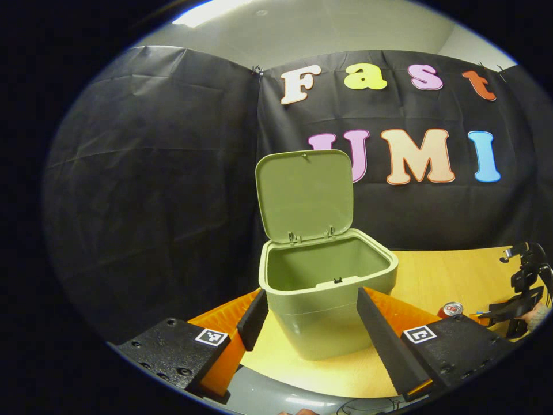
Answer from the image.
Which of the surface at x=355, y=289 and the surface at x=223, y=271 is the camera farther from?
surface at x=223, y=271

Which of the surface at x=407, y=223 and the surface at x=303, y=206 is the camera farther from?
surface at x=407, y=223

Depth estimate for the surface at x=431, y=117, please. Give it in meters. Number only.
0.507

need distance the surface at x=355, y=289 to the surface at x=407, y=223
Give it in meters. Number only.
0.689

